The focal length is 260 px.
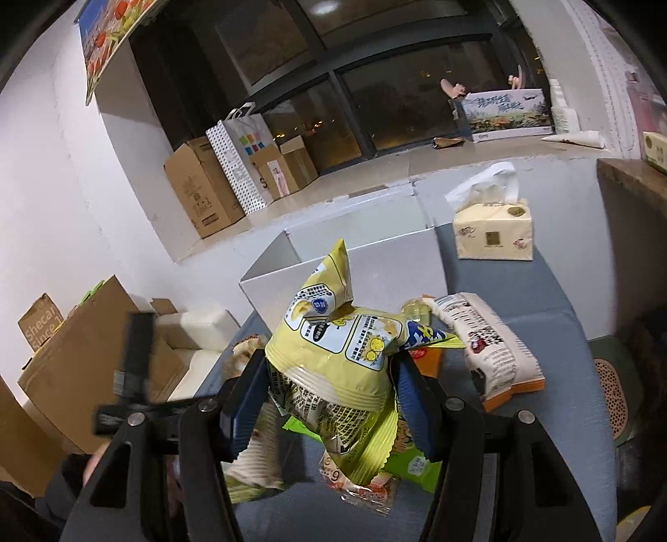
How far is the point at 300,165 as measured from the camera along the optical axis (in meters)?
0.93

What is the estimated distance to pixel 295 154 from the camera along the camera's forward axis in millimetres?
907

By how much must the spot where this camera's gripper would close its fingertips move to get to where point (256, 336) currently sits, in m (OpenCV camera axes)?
(-0.129, 0.049, 0.307)

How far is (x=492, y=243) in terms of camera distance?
0.34m

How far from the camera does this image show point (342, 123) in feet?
3.00

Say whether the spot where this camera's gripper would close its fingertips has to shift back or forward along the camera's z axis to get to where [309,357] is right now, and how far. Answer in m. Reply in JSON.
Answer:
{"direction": "back", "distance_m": 0.032}

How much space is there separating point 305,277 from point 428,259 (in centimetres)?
16.0

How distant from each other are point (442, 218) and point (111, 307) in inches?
40.56

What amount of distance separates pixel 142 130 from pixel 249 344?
107.9 cm

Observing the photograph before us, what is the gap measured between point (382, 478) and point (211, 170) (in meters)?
1.02

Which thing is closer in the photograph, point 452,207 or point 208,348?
point 452,207

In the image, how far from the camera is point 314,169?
40.47 inches

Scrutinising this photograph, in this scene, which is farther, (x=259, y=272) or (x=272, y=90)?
(x=272, y=90)

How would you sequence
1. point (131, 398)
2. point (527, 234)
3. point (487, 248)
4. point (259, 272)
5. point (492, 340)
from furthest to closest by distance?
point (259, 272), point (487, 248), point (527, 234), point (492, 340), point (131, 398)

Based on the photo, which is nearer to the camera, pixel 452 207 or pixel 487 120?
pixel 452 207

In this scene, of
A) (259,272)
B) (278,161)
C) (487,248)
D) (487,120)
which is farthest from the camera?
(278,161)

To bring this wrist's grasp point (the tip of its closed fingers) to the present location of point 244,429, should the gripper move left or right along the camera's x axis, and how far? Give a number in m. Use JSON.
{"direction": "left", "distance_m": 0.029}

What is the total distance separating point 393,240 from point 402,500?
269mm

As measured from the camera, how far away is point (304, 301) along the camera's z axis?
0.355ft

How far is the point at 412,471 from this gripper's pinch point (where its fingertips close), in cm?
11.8

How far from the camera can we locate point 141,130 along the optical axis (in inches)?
28.63

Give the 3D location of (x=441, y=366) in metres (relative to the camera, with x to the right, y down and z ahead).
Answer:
(0.125, 0.087, 0.256)

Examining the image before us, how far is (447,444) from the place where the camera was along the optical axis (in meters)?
0.06

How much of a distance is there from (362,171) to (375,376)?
77.2 cm

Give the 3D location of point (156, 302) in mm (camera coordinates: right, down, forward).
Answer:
(-935, 79, 1171)

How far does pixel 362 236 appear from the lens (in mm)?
500

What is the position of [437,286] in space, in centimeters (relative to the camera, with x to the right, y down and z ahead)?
(14.0, -0.2, 30.9)
